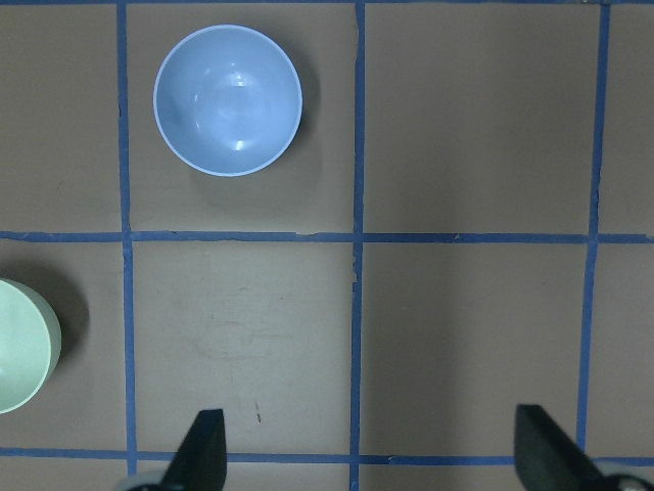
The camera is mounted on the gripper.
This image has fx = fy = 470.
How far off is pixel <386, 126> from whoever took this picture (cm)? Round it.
48 cm.
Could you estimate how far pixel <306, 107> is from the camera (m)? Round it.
0.48 m.
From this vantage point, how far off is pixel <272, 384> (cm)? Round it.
51 cm.
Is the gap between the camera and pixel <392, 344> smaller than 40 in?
Yes.
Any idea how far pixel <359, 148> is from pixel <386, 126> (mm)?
36 mm.
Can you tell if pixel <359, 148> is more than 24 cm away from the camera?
Yes.
